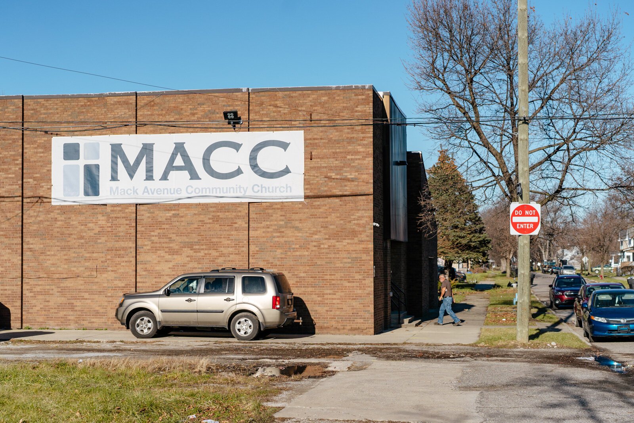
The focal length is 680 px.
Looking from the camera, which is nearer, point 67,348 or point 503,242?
point 67,348

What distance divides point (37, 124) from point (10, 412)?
591 inches

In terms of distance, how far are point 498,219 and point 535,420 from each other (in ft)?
201

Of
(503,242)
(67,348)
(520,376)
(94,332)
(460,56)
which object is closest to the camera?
(520,376)

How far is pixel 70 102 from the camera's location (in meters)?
21.0

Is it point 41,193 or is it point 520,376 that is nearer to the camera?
point 520,376

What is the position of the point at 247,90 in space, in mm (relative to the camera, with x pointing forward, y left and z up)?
(20344, 2070, 3606)

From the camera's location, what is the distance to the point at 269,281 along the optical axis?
57.9ft

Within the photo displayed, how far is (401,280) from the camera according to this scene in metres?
26.9

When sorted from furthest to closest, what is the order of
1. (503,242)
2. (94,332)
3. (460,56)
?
(503,242) → (460,56) → (94,332)

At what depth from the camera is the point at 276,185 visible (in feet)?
65.8

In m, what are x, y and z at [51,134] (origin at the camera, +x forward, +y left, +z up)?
(21.00, 8.20, 2.36)

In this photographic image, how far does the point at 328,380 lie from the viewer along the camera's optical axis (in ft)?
36.7

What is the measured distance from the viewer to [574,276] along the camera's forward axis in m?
36.0

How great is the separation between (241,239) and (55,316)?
20.6 ft

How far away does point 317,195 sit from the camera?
65.2 feet

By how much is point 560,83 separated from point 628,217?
28.1 metres

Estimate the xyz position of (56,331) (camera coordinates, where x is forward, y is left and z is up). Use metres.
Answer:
(20.39, 7.83, -3.59)

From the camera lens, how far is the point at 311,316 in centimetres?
1966

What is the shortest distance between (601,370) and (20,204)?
17024 mm

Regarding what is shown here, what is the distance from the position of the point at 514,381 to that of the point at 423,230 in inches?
663

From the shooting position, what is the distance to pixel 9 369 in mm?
11062
